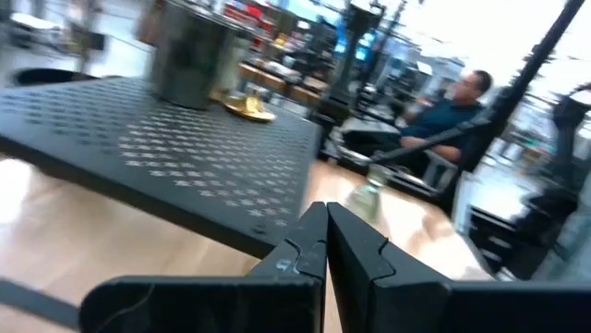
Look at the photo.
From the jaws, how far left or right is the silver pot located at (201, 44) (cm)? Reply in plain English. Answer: Lining my fingers up with the silver pot located at (201, 44) takes a sideways move of 10.5 cm left.
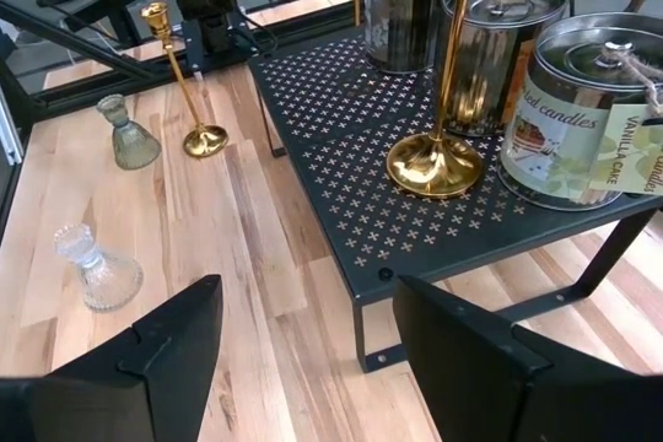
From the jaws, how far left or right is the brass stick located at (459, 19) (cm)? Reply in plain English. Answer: Lining my fingers up with the brass stick located at (459, 19) takes a sideways move of 8.9 cm right.
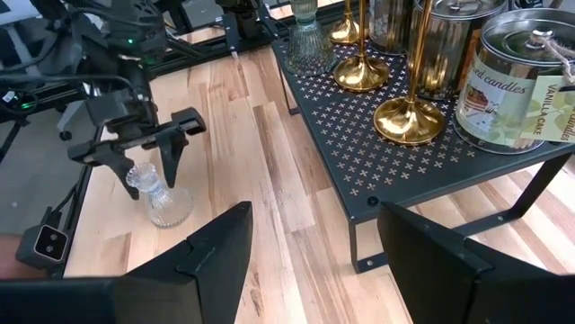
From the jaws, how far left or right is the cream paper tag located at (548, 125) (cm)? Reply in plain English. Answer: Lining my fingers up with the cream paper tag located at (548, 125) takes a sideways move of 17.2 cm right.
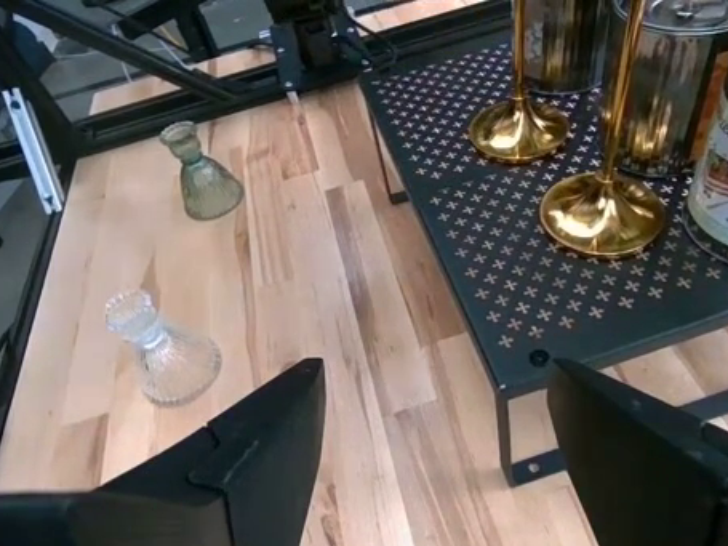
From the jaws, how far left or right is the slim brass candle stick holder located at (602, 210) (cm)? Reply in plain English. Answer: Lining my fingers up with the slim brass candle stick holder located at (602, 210) takes a sideways move of 10.0 cm right.
